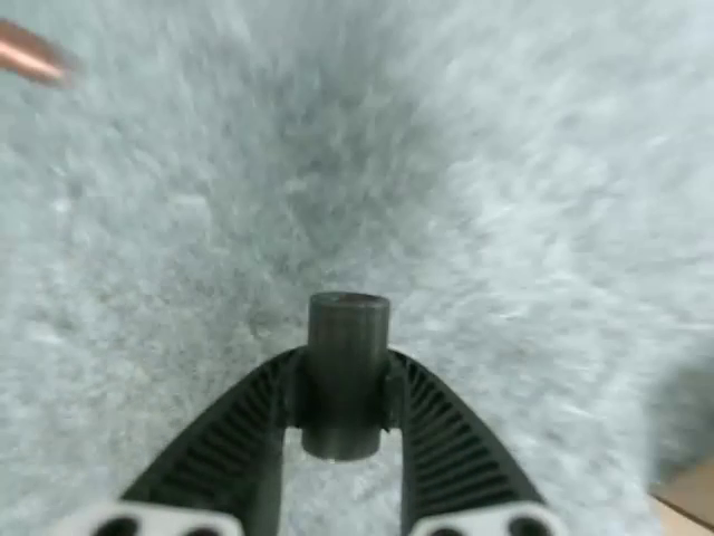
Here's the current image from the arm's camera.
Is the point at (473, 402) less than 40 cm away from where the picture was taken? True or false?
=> true
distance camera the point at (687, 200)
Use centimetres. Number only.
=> 19.5
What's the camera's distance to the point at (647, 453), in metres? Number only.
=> 0.187
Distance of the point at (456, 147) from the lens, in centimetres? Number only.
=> 18.8
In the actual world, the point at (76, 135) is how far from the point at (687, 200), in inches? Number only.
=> 9.0
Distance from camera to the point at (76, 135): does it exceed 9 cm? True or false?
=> true
